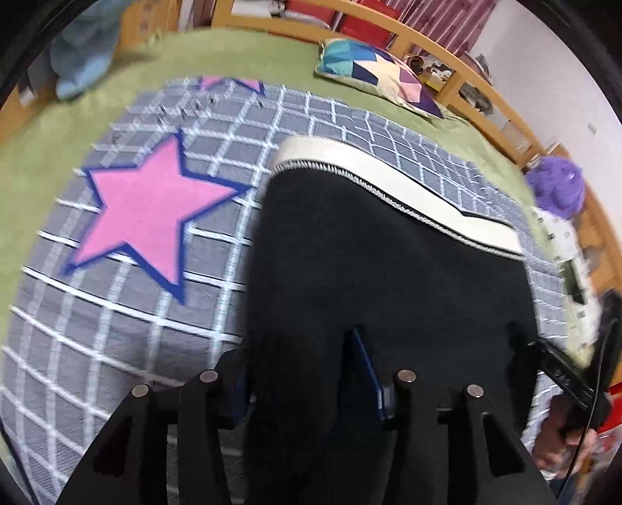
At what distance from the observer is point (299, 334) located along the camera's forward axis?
0.364 ft

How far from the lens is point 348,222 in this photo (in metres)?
0.143

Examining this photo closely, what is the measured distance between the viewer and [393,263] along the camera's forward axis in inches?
5.85

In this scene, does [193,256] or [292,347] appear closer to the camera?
[292,347]

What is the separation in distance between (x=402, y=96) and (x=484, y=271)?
545 mm

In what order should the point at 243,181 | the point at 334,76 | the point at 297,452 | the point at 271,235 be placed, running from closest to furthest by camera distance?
the point at 297,452 < the point at 271,235 < the point at 243,181 < the point at 334,76

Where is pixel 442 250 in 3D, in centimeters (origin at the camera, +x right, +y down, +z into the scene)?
(10.6, -1.5, 16.6)

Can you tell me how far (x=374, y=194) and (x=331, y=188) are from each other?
32 millimetres

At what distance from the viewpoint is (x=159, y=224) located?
6.46 inches

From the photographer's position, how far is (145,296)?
13.9cm

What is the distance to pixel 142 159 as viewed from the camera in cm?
18.0

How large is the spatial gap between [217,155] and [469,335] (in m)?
0.281

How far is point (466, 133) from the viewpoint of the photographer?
2.080ft

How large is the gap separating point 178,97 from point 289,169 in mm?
258

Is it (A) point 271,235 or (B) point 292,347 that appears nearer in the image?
(B) point 292,347

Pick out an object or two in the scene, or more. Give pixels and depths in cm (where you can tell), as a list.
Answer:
- patchwork pillow (381,78): 43.0 cm
- green bed cover (233,54)
- purple plush (560,187)
- white band (393,187)
- grey checked blanket (117,303): 12.8 cm

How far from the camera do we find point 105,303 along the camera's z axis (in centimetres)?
12.4

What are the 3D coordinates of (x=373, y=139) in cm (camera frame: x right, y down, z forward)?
(10.3, -20.2, 32.0)
